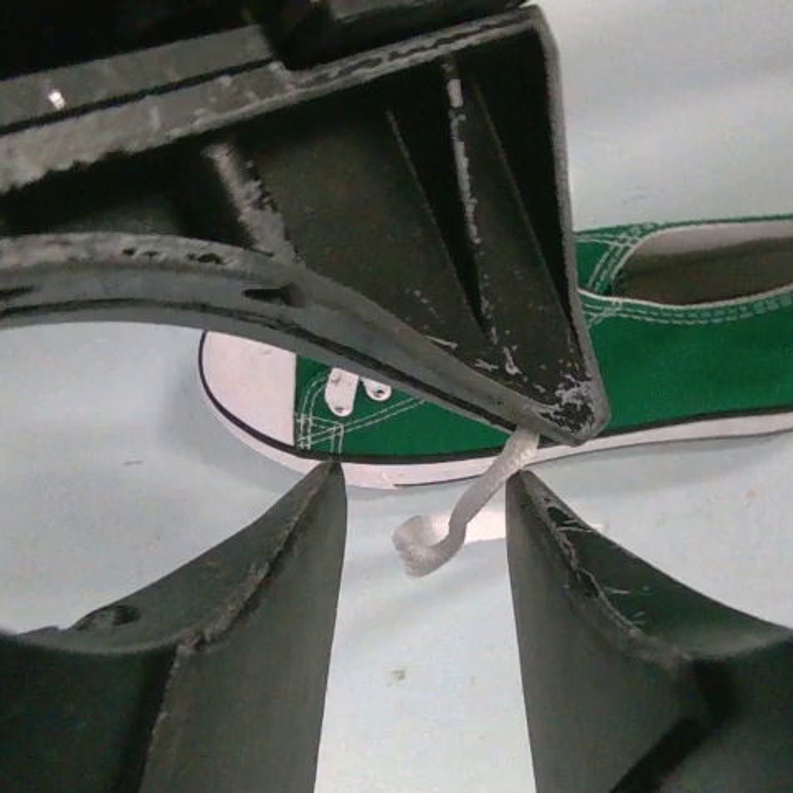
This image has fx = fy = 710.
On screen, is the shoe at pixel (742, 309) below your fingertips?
no
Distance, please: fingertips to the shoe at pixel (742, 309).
about 12.4 cm
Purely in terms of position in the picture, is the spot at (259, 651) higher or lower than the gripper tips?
lower
